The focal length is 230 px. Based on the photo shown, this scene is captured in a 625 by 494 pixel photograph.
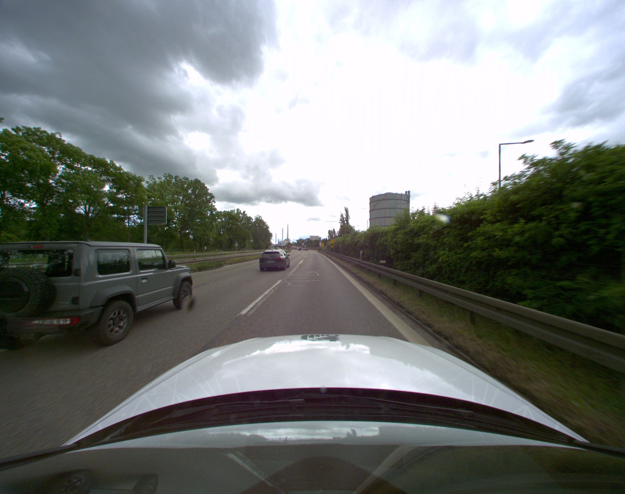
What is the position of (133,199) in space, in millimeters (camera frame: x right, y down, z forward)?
(-29964, -7500, 38322)

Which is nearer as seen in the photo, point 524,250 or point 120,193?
point 524,250

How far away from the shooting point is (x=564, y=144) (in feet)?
10.8

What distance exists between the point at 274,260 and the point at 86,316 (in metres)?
11.4

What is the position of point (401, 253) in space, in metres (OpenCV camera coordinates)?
(3.34, 0.31, 9.26)

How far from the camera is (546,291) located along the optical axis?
326cm

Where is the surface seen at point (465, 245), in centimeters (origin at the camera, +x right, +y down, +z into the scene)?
(317, -1, 499)

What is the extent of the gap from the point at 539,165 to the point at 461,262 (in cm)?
225

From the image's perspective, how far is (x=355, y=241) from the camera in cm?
1969

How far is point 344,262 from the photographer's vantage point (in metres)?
21.4

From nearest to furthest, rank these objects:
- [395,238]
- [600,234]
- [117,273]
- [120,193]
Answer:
[600,234] < [117,273] < [395,238] < [120,193]

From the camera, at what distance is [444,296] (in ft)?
15.0

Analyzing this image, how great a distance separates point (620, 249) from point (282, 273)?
501 inches

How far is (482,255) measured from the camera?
438 centimetres

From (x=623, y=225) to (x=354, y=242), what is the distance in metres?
17.2

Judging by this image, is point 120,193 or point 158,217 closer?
point 158,217

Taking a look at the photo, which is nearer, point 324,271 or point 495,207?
point 495,207

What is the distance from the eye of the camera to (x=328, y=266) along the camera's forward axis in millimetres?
19346

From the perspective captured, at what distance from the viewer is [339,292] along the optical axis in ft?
26.0

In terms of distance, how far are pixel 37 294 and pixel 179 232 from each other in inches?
2299

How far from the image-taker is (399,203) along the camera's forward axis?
3493 centimetres

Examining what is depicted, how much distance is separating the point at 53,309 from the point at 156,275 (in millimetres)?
2143

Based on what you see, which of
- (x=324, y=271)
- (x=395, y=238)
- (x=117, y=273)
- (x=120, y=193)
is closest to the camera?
(x=117, y=273)
